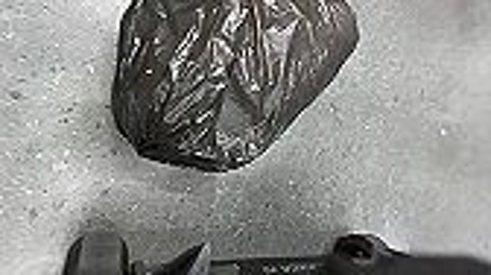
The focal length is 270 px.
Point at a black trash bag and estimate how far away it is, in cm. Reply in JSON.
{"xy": [229, 62], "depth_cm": 31.2}
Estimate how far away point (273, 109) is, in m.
0.362
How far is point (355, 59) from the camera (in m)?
0.697
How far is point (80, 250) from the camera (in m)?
0.356
